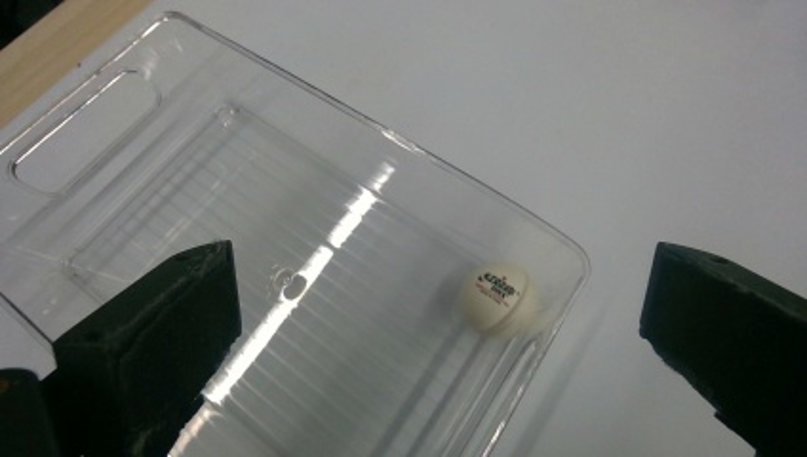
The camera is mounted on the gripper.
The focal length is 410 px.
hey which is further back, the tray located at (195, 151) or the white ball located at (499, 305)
tray
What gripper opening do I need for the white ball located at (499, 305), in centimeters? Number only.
3.6
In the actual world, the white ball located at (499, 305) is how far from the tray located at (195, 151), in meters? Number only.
0.232
